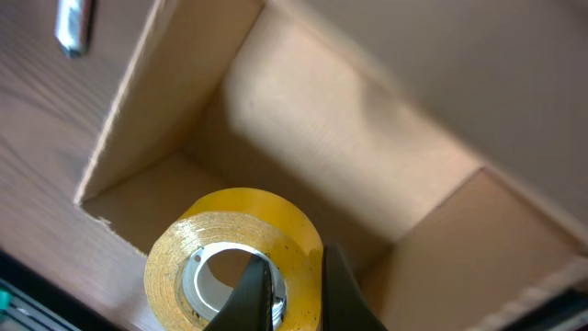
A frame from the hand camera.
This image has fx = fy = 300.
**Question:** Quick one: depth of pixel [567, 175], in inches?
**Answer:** approx. 7.8 in

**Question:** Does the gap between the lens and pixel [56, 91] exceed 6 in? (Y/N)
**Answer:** Y

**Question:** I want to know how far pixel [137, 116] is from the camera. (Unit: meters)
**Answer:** approx. 0.145 m

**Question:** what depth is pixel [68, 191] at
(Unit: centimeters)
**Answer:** approx. 28.6 cm

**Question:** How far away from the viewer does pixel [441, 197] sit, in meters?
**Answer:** approx. 0.216 m

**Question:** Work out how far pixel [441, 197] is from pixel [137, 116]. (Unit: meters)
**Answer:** approx. 0.203 m

